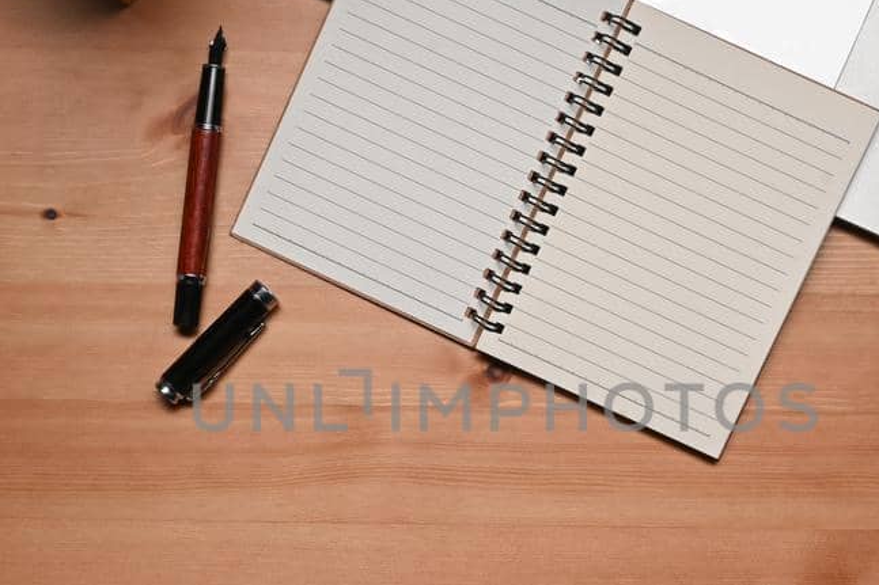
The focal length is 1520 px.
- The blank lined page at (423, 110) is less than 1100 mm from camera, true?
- yes
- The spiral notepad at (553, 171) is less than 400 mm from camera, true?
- no
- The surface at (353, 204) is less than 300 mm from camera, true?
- no
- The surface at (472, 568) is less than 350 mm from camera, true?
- no
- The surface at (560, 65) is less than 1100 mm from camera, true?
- yes
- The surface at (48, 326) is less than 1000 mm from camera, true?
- yes
